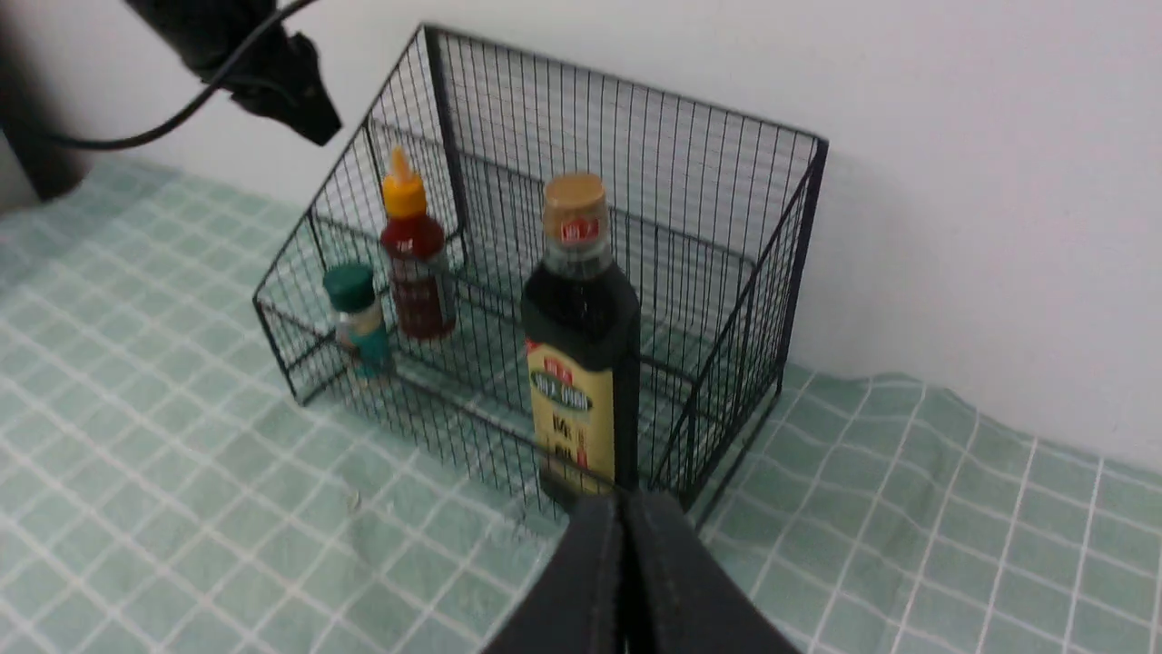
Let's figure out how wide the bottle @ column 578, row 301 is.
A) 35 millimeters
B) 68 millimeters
B
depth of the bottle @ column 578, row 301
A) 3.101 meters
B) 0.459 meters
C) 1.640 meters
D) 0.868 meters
B
